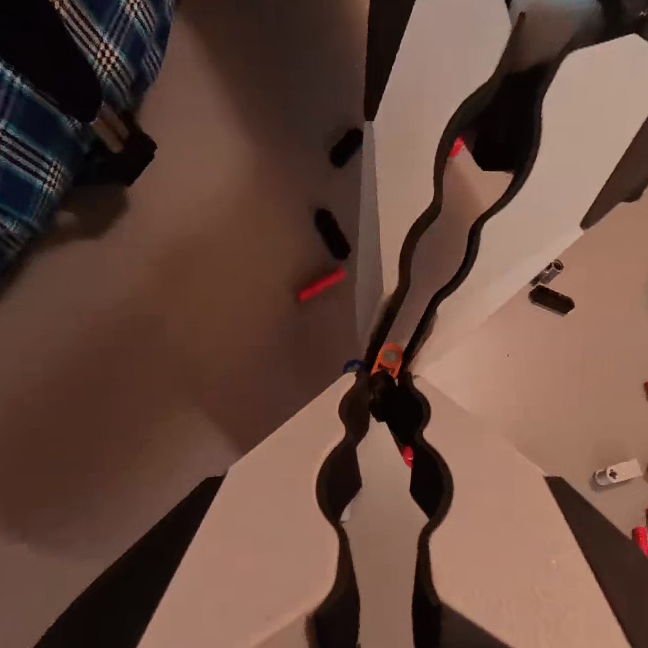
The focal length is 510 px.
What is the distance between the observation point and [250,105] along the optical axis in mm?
254

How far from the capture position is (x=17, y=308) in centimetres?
18.9

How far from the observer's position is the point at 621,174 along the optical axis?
0.128 m

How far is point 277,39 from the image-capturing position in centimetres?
27.5

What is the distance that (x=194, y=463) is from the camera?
0.577 feet

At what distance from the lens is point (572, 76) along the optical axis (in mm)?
130

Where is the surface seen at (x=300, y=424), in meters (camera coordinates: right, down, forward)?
(-0.004, 0.023, 0.107)

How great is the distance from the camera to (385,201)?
143mm

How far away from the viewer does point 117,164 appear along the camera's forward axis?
0.203m

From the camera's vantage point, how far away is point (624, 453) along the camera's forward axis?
0.713ft

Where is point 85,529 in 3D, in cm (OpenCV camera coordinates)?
(-7.3, 6.6, 16.0)
